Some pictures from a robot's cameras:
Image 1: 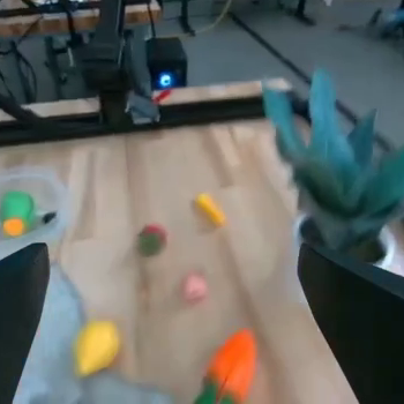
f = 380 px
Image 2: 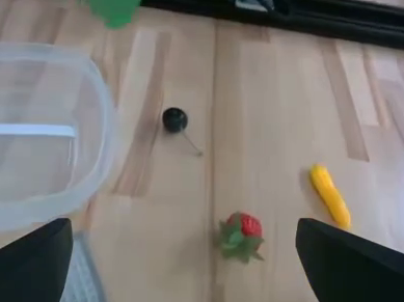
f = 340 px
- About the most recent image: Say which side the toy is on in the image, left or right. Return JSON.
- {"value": "right"}
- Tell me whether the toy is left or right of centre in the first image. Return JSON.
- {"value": "left"}
